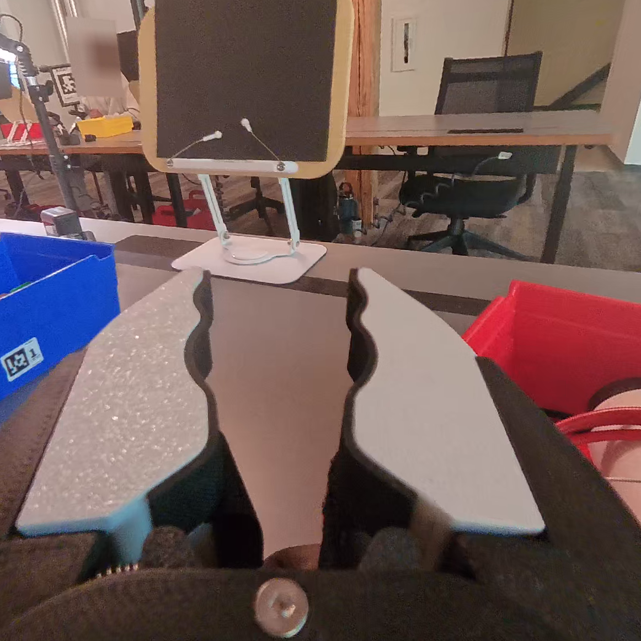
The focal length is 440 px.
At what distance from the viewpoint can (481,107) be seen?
88.56 inches

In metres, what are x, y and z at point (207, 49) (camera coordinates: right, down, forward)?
(-0.162, -0.383, 0.594)

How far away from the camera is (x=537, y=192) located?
3.64 m

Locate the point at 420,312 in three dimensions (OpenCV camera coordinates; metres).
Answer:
(0.023, -0.003, 0.110)

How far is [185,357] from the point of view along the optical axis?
9.0cm

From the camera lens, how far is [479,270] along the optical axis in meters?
0.66

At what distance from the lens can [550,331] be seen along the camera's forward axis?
0.38m

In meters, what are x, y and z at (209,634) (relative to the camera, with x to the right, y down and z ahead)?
(-0.012, 0.033, 0.048)

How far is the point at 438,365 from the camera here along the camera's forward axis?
9.4 cm

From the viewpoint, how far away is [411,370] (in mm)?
92

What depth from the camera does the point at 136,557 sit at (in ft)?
0.21

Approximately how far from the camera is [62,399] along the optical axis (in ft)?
0.26
